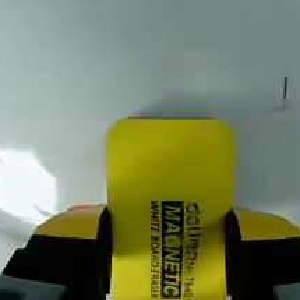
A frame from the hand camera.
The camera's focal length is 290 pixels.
| 3D distance between the eraser at <169, 203> and the short dark tick at <285, 90> | 8.2 centimeters |
| 3D distance between the surface at <46, 73> and the surface at <148, 143> | 7.1 centimeters |
| 3D distance between the surface at <250, 245> and the surface at <143, 4> | 11.7 centimeters |
| 3D distance between the surface at <122, 166> and the surface at <173, 62> | 5.9 centimeters |
| the surface at <250, 245> distance from lens | 8.3 centimeters |
| farther of the eraser at <169, 203> and the short dark tick at <285, 90> | the short dark tick |
| the surface at <173, 62> z distance from camera | 13.5 centimeters |
| the surface at <98, 42> depth from viewpoint | 13.6 centimeters |
